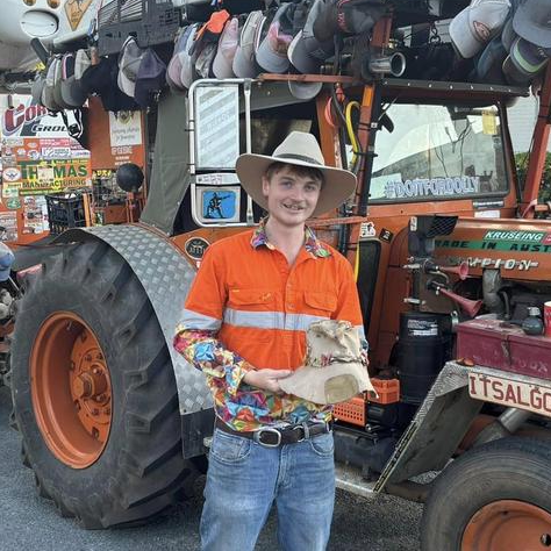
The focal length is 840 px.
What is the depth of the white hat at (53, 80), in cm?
486.3
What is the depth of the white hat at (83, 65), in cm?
457.8
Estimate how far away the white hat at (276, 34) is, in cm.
347.7
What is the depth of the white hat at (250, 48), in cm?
359.0
